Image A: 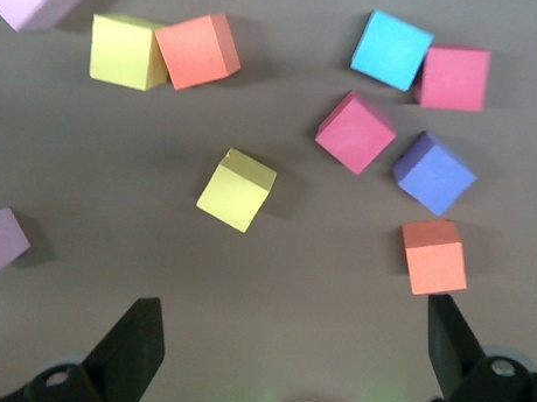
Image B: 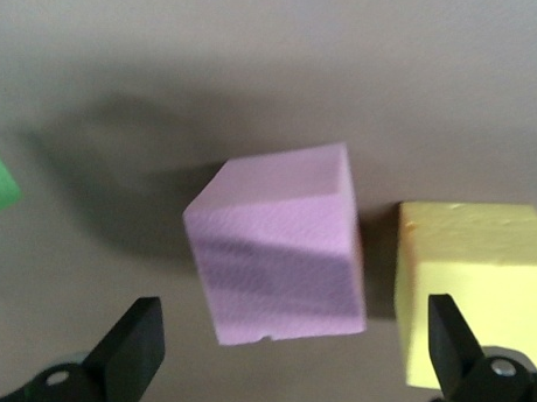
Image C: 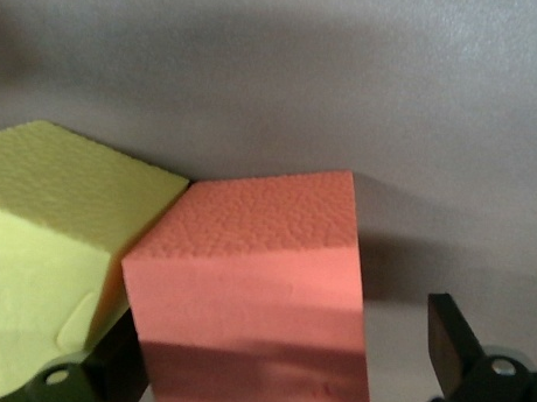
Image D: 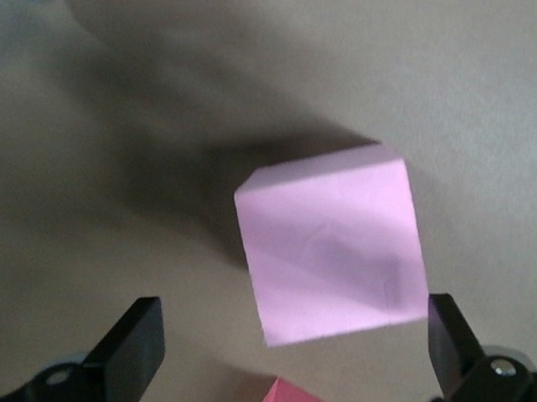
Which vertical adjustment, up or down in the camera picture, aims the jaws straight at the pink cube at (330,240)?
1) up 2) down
1
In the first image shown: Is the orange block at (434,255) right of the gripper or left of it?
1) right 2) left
1
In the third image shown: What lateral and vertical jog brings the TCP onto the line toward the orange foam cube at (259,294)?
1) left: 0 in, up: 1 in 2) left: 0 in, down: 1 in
1
